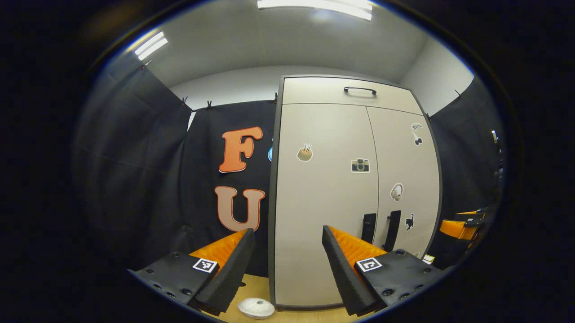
Input: Is the spot at column 273, row 228 located more distant from the camera compared to the spot at column 299, row 90? (Y/N)
Output: N
Input: What distance separates the spot at column 294, row 58 from the camera? Roughly is fine.
Output: About 1594 mm
Input: Is it the spot at column 305, row 132 or the spot at column 171, row 187 that's closer to the camera?
Output: The spot at column 305, row 132
Input: What's the camera's distance to the spot at column 307, row 128? Roughly is fine.
Output: About 374 mm
